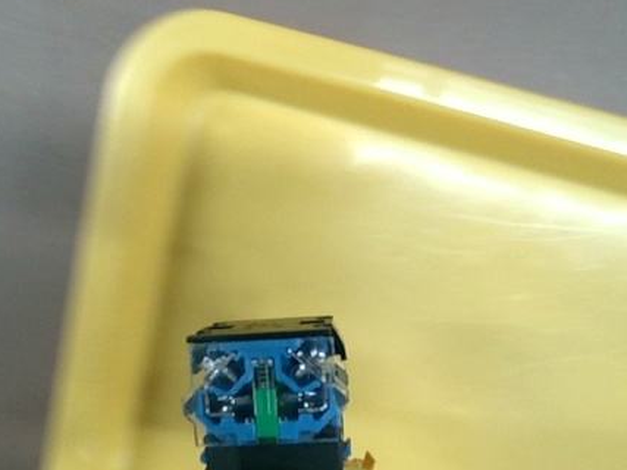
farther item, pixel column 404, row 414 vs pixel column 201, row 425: pixel column 404, row 414
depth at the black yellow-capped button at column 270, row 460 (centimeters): 12
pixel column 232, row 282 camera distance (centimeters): 25
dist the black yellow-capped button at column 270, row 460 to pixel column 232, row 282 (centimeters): 13
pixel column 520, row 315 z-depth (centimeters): 24
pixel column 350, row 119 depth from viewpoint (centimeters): 23
